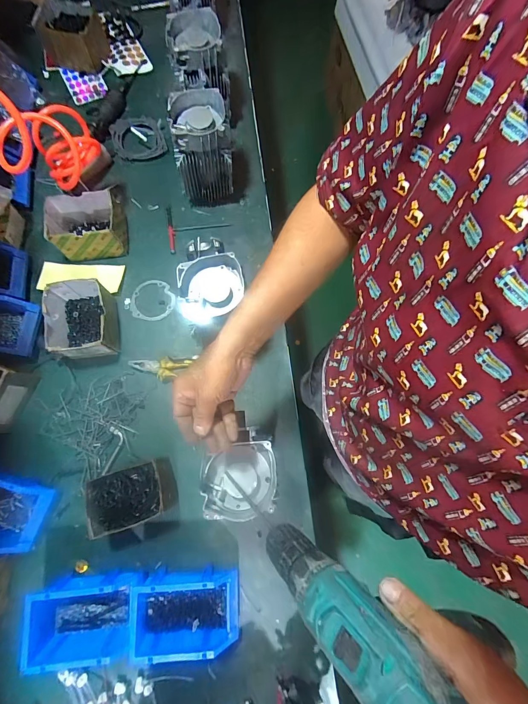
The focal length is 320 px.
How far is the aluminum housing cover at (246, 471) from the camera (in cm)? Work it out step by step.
Edges: (244, 428), (244, 522)
Actual span: about 14.6 cm
Apparent span = 522 - 428 = 94 px
Depth = focal length * actual span / apparent span = 320 * 14.6 / 94 = 49.7 cm
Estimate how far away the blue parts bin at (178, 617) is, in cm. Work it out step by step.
Edges: (130, 617), (239, 617)
Actual span: about 20.0 cm
Apparent span = 239 - 130 = 109 px
Depth = focal length * actual span / apparent span = 320 * 20.0 / 109 = 58.7 cm
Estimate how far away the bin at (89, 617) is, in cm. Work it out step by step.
Edges: (22, 627), (130, 627)
Actual span: about 19.5 cm
Apparent span = 130 - 22 = 108 px
Depth = focal length * actual span / apparent span = 320 * 19.5 / 108 = 57.8 cm
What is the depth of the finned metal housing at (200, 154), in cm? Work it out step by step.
Edges: (192, 88), (213, 205)
Actual span: about 27.1 cm
Apparent span = sqrt((213 - 192)^2 + (205 - 88)^2) = 119 px
Depth = focal length * actual span / apparent span = 320 * 27.1 / 119 = 72.9 cm
